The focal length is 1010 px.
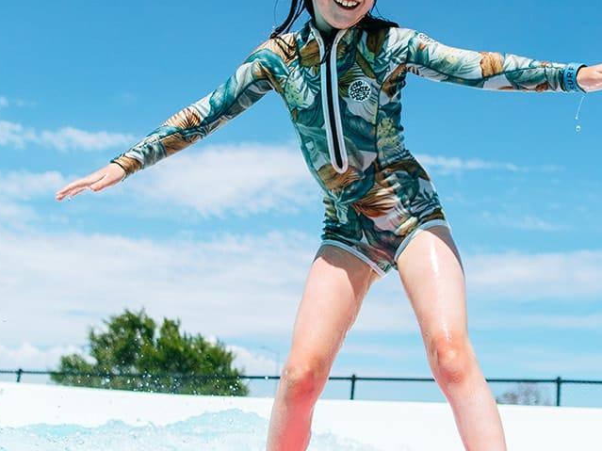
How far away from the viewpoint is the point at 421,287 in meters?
3.11

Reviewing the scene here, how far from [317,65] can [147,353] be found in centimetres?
3076

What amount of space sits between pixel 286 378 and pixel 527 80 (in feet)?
3.92

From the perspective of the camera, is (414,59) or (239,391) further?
(239,391)

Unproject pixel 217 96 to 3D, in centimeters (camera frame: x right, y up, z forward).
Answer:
(-28, 44, 350)

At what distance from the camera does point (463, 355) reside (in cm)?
295

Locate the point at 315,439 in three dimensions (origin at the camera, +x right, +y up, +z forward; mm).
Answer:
(105, -1457, 6957)

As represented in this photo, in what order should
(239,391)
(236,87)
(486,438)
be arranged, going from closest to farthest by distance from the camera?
(486,438) → (236,87) → (239,391)

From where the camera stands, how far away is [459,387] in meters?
2.93

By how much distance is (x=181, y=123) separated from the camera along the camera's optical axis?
3.51 m

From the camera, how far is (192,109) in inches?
139

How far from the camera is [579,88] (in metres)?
2.97

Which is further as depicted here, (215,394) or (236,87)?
(215,394)

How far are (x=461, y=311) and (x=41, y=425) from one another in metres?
6.34

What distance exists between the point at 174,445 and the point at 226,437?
0.60 meters

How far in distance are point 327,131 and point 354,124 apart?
0.09m

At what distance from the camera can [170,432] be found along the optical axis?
22.1ft

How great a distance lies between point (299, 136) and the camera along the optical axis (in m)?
3.38

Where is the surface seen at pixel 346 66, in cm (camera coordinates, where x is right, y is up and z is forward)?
(15, 51, 324)

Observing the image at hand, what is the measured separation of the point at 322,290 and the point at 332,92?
64cm

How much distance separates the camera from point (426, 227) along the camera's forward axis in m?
3.23

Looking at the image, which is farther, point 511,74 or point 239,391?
point 239,391

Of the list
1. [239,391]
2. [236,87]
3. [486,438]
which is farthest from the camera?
[239,391]
